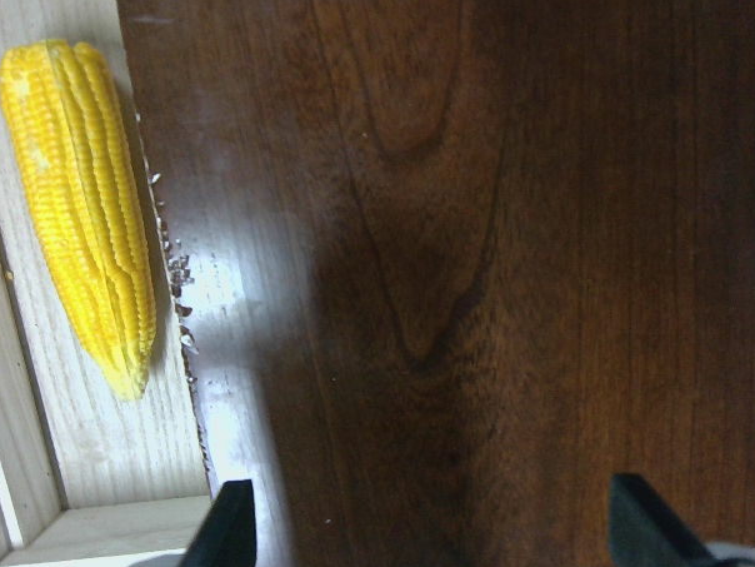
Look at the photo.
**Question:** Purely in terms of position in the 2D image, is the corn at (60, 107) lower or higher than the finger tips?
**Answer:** Higher

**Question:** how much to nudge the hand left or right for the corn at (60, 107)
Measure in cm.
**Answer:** Left: 16.0 cm

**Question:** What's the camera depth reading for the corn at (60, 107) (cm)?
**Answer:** 26.3 cm

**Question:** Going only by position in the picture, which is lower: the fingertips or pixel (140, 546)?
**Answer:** Pixel (140, 546)

